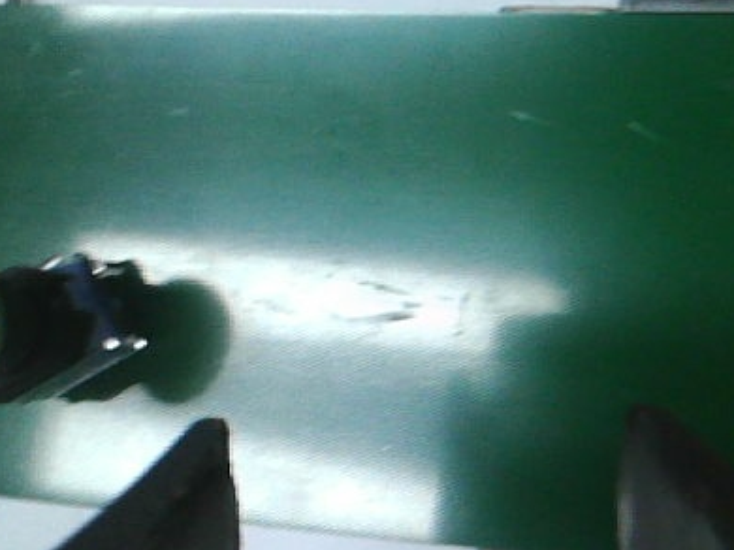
the spot at pixel (x=168, y=339) distance to camera: 26.6 cm
the spot at pixel (x=313, y=469) distance to camera: 25.5 cm
the spot at pixel (x=644, y=81) distance to camera: 24.4 cm
the spot at pixel (x=147, y=185) distance to camera: 27.0 cm
the spot at pixel (x=273, y=100) distance to camera: 26.5 cm
